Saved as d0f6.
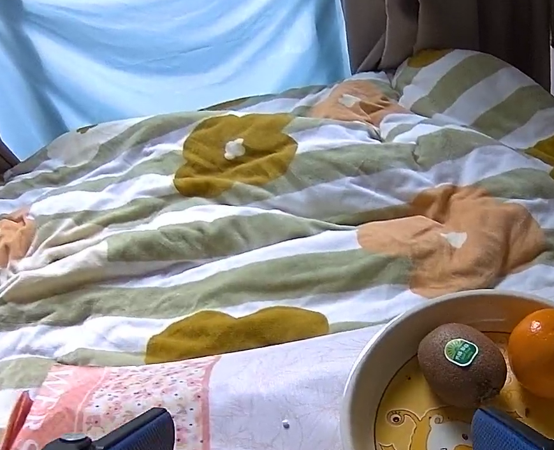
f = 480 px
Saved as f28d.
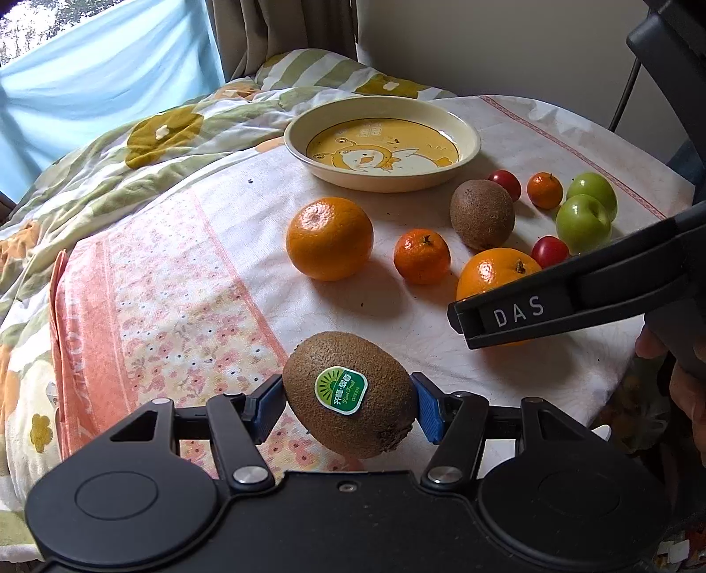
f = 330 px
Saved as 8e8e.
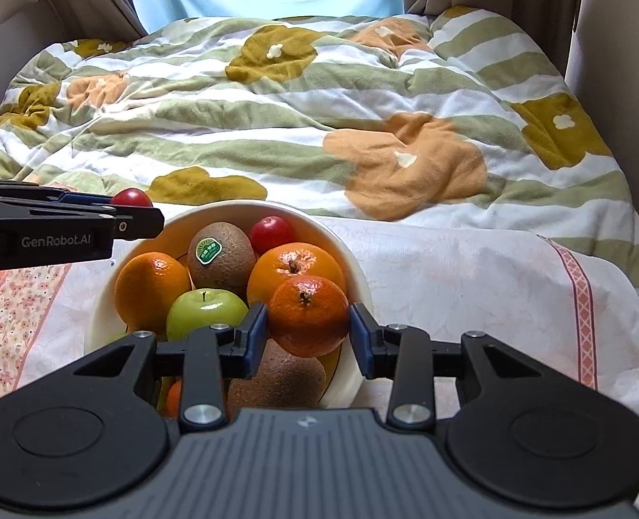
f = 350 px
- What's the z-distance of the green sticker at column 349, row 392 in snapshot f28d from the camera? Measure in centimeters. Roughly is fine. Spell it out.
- Twelve centimetres
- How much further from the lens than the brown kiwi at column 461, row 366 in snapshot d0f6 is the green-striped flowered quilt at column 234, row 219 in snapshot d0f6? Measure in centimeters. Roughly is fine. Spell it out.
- Fifty-four centimetres
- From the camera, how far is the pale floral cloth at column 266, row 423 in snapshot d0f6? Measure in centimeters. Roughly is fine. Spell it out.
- Thirty-one centimetres
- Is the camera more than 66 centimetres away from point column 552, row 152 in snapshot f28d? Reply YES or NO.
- NO
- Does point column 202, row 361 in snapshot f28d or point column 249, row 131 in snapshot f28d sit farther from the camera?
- Point column 249, row 131 in snapshot f28d
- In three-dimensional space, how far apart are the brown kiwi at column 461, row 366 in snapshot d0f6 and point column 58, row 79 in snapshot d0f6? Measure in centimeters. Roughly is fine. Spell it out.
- One hundred forty-nine centimetres
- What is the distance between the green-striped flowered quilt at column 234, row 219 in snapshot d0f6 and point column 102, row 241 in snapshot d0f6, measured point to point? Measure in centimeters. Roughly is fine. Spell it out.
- Twenty-five centimetres
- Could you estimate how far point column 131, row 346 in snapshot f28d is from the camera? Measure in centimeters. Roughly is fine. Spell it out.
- Twenty-one centimetres
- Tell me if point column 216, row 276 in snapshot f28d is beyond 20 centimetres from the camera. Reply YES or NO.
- YES
